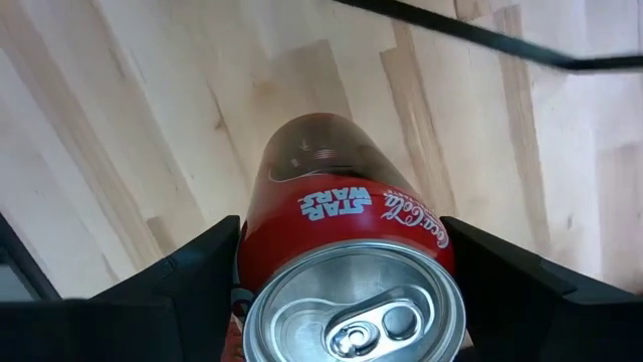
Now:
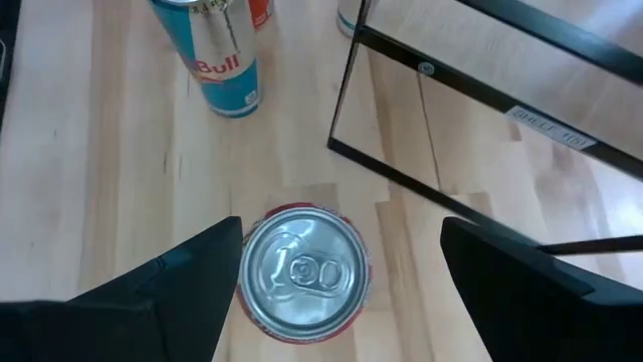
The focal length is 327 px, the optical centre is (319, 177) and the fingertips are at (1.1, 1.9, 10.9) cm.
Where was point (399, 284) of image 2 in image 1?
[416, 140]
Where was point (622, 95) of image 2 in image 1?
out of view
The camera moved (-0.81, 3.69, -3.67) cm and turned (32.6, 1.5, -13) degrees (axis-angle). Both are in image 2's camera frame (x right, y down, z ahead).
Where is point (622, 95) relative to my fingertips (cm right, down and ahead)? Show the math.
In image 1: out of view, so can't triangulate
Depth: about 14.1 cm
Right of the camera: about 13.3 cm
Down from the camera: about -3.6 cm
From the fingertips = (right, down, depth) - fingertips = (13.3, -3.6, 14.1) - (1.1, 1.9, 10.9) = (12.2, -5.5, 3.2) cm
If I closed now, would that point be between the fingertips? no
